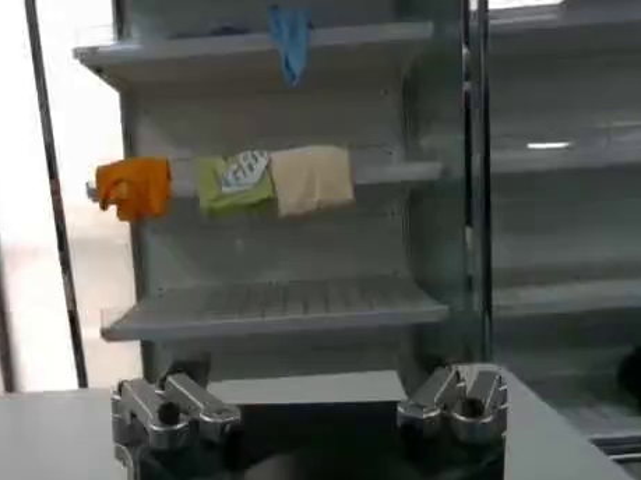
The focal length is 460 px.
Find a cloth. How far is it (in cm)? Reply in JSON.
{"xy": [309, 168], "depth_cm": 114.5}
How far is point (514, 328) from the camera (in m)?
1.50
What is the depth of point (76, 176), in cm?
174.6
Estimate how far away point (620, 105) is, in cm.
148.1
